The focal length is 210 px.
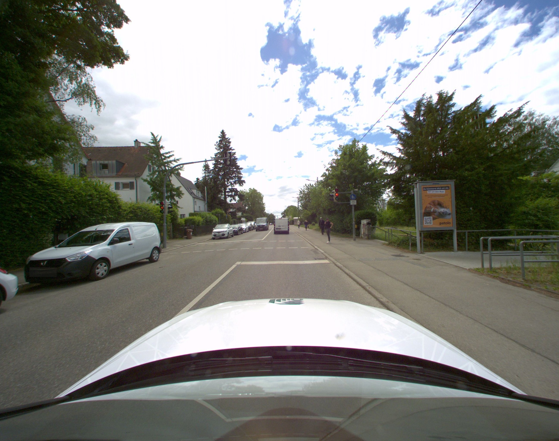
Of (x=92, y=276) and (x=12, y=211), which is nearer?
(x=92, y=276)

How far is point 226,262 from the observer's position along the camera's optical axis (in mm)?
7963

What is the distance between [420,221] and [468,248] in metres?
2.27

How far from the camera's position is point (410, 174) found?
399 inches

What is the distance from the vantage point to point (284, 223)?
79.8 feet

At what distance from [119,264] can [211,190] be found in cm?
4689

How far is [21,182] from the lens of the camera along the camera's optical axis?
7464 millimetres

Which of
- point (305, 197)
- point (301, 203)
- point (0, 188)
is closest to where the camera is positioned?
point (0, 188)

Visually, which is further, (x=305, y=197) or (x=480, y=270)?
(x=305, y=197)

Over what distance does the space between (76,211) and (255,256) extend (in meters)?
8.20

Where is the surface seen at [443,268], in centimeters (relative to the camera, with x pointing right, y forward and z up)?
(460, 600, -140)

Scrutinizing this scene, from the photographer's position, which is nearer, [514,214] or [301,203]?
[514,214]

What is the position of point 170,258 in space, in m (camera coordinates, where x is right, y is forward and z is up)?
(-5.39, 10.00, -1.87)

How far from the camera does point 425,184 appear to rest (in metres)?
8.57

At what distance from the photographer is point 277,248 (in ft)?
38.2

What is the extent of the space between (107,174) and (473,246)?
32.3 metres

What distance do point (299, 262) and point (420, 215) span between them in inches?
212

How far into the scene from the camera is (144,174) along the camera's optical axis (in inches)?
981

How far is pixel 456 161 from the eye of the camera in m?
9.30

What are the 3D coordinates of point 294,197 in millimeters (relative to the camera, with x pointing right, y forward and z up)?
(3638, 66373, 6808)

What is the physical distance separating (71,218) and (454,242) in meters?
18.1

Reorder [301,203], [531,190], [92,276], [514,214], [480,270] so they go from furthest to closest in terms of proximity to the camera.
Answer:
[301,203] > [531,190] > [514,214] > [92,276] > [480,270]

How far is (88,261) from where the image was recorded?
19.9 feet
